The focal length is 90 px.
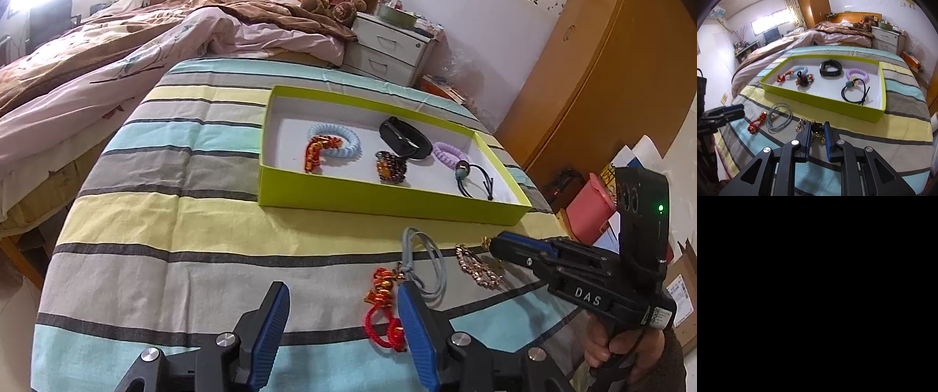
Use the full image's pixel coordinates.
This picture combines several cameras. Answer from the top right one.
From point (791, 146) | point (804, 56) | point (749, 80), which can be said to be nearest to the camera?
point (791, 146)

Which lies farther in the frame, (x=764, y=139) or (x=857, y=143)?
(x=764, y=139)

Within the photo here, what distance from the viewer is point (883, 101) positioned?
109 millimetres

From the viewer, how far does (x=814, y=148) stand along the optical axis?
11.6 cm

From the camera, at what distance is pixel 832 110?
146 millimetres

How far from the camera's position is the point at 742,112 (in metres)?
0.129

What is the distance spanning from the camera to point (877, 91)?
155 millimetres

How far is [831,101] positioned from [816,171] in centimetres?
9.8

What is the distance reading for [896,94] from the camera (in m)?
0.140

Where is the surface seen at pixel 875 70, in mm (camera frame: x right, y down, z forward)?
(146, -76, 189)

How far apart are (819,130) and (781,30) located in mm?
3052

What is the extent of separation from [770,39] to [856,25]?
219.2 centimetres

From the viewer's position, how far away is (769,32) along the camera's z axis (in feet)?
5.872

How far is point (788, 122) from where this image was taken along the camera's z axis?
5.99 inches

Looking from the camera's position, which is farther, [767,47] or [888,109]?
[767,47]

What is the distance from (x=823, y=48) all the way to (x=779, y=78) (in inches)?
9.94

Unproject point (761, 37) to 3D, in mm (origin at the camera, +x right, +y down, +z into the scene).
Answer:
(-1590, -1822, 1857)
